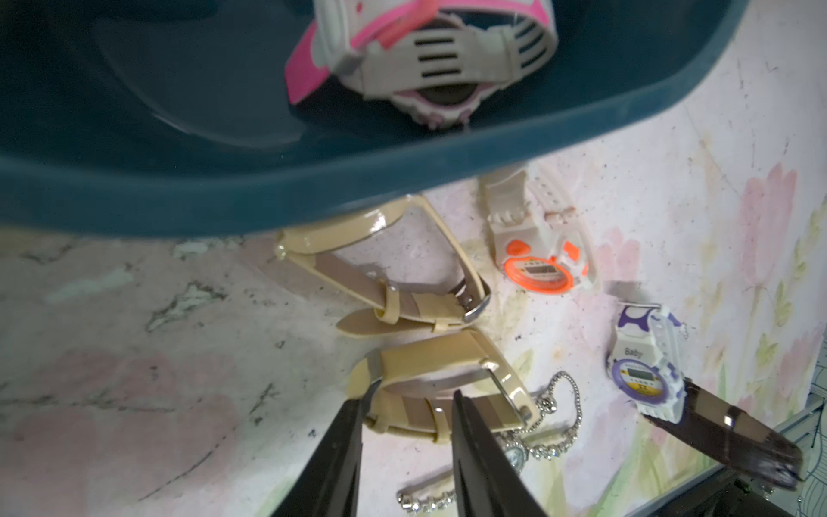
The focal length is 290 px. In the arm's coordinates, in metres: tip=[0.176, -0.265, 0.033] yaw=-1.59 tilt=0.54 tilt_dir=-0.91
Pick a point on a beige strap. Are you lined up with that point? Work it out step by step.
Beige strap: at (406, 415)
Spot straight below the gripper: (392, 392)
Offset right in the image ≈ 0.004 m
Offset up in the image ≈ -0.008 m
Image right, in the arm's axes = (cos(yaw), sin(yaw)) = (cos(-1.59), sin(-1.59)) = (-0.019, -1.000)
Image up, in the arm's axes = (-sin(yaw), cos(yaw)) = (1.000, -0.019)
Move = offset right * image right + offset up * image up = 0.004 * (-0.019, -1.000) + (-0.008) * (1.000, -0.019) = (-0.008, -0.004) m
New position = tip + move = (0.176, -0.265) + (-0.008, -0.004) = (0.168, -0.269) m
Distance to move = sqrt((-0.008)^2 + (-0.004)^2) = 0.009 m
Lined up (within 0.02 m)? 0.009 < 0.02, so yes
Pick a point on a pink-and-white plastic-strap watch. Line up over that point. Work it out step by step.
Pink-and-white plastic-strap watch: at (366, 40)
Spot straight below the gripper: (392, 392)
Offset right in the image ≈ -0.016 m
Offset up in the image ≈ 0.097 m
Image right, in the arm's axes = (cos(yaw), sin(yaw)) = (cos(-1.59), sin(-1.59)) = (-0.019, -1.000)
Image up, in the arm's axes = (-sin(yaw), cos(yaw)) = (1.000, -0.019)
Move = offset right * image right + offset up * image up = -0.016 * (-0.019, -1.000) + 0.097 * (1.000, -0.019) = (0.097, 0.014) m
New position = tip + move = (0.176, -0.265) + (0.097, 0.014) = (0.273, -0.251) m
Distance to move = sqrt(0.097^2 + 0.014^2) = 0.098 m
Lined up to begin with (within 0.02 m)? 0.098 >= 0.02, so no
